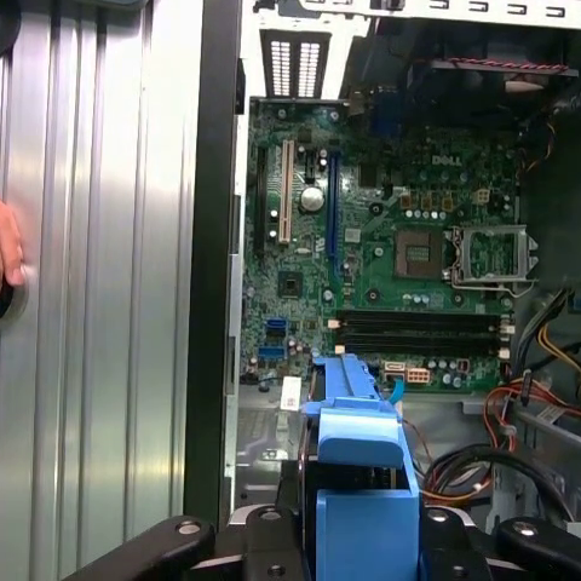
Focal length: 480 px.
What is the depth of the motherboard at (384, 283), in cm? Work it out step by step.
Real size ≈ 21.4 cm
Edges: (380, 381), (390, 137)
Size in the image = √((390 - 380)² + (381 - 137)²) = 244 px
Depth = focal length × real size / size in the image = 480 × 21.4 / 244 = 42.1 cm
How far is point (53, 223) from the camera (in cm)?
41.9
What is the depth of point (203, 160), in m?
0.254
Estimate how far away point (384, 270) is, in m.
0.419
